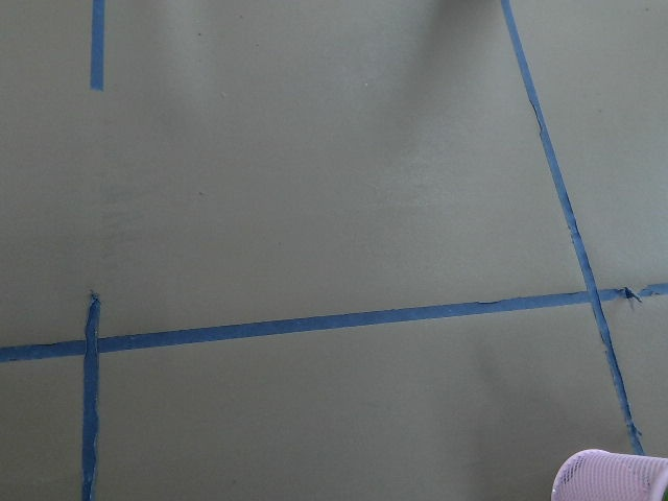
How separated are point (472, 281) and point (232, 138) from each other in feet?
0.76

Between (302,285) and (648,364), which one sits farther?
(648,364)

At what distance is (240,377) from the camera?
34.6cm

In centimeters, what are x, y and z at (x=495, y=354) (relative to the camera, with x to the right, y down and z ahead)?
(12.8, 8.1, 38.7)

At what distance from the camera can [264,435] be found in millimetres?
337

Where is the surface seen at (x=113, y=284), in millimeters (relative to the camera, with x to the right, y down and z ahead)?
(-160, 22, 350)

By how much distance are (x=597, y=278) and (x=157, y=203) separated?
37.8 centimetres

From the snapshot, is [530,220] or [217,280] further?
[530,220]

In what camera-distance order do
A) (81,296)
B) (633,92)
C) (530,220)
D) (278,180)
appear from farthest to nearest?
(633,92)
(530,220)
(278,180)
(81,296)

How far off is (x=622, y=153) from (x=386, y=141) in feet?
0.80

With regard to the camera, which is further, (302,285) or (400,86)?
(400,86)

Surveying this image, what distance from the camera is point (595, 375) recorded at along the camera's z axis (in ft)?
1.30

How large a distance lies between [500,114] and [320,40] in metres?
0.18

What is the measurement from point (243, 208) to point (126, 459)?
0.641 ft

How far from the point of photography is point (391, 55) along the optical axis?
1.521ft

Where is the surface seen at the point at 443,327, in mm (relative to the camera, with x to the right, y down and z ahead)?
(86, 59, 386)

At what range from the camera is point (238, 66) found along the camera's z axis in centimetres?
42.8

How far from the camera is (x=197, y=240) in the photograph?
0.37 meters

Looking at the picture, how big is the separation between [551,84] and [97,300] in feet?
1.51

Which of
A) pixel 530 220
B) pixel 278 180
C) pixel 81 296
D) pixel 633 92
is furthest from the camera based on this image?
pixel 633 92

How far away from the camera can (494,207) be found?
0.43 meters

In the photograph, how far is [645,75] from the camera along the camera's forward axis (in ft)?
1.71

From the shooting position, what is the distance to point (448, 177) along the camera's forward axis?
431 millimetres
